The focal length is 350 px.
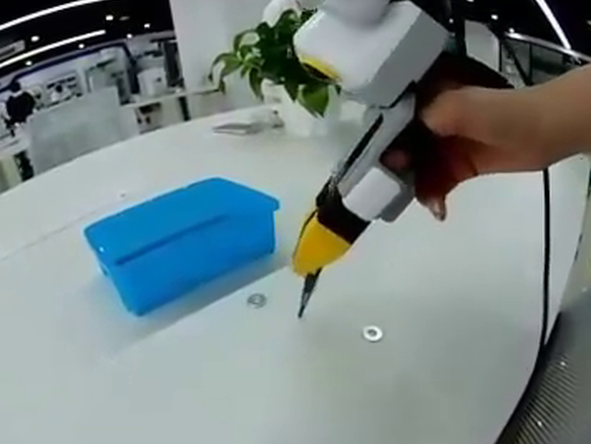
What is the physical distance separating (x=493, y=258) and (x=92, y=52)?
18.107 ft

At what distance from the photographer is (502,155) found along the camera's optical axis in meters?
0.20

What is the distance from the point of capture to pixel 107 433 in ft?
0.55

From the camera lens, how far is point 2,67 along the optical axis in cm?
336.0

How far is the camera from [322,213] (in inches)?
8.39

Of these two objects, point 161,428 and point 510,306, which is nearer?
point 161,428

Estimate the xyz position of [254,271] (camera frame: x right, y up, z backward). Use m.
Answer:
(-0.038, -0.047, -0.325)

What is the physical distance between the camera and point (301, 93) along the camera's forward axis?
0.71 meters

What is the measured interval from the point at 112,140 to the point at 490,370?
1716mm

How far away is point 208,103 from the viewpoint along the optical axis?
312.0 cm

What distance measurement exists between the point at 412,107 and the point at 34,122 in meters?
1.63

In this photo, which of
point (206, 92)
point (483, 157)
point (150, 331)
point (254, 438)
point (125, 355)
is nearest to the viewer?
point (254, 438)

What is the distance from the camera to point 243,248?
32.4cm

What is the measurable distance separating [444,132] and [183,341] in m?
0.23

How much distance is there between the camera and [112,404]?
189 millimetres

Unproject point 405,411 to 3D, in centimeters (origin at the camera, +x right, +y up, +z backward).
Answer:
(7.4, -11.1, -18.9)

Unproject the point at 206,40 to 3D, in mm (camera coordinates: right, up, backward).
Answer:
(-682, 1685, -2818)

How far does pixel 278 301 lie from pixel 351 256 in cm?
9.7

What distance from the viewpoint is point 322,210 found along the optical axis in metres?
0.21

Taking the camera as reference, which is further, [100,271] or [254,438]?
[100,271]

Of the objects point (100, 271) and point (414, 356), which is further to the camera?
point (100, 271)

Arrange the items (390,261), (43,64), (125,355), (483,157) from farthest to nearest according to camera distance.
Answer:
(43,64), (390,261), (125,355), (483,157)

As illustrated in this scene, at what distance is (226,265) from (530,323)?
288 mm
